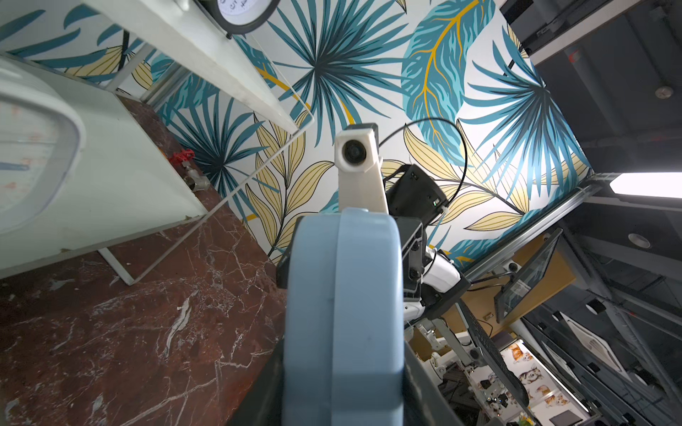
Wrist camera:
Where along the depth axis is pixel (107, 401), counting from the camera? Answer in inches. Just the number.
10.4

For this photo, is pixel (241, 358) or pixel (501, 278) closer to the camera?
pixel (241, 358)

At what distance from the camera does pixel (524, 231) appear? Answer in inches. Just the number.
28.9

